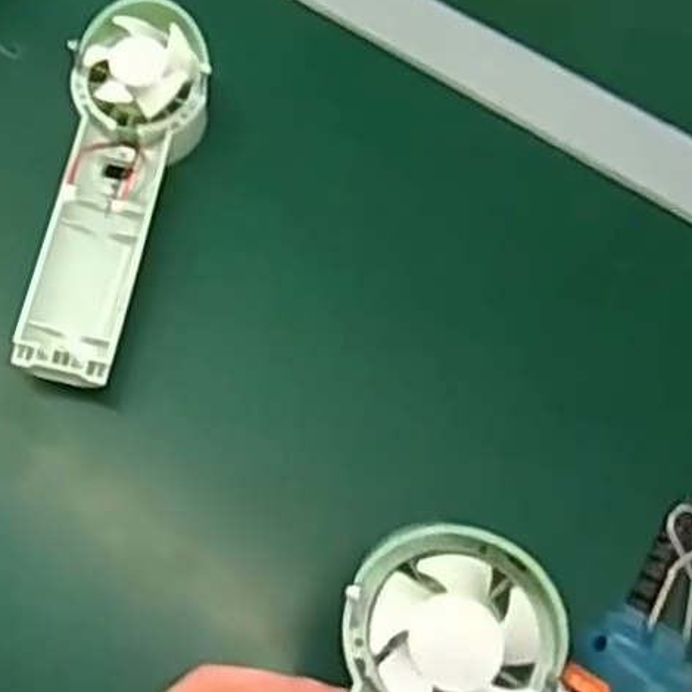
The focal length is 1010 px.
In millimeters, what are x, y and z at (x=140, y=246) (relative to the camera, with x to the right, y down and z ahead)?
(-90, -44, 431)

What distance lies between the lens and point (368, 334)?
28.74 inches

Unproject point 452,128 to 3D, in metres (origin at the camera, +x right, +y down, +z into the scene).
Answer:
(0.070, -0.146, 0.680)

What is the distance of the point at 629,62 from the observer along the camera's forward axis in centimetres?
92.1

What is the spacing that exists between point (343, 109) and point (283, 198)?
0.250 feet

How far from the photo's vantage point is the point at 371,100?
688 millimetres

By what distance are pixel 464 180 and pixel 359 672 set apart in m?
0.42

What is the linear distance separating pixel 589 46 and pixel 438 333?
1.203ft

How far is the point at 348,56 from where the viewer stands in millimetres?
681

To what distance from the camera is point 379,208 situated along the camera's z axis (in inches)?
27.94

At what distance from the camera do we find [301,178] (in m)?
0.71

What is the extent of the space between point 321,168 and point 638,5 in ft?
1.19

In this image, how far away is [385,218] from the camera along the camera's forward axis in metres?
0.71

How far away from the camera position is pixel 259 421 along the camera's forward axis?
0.75m

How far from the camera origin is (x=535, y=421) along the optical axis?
696 millimetres

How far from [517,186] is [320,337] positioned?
0.17m

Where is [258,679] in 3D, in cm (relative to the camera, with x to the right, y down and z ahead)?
(-3.0, 10.6, 34.1)
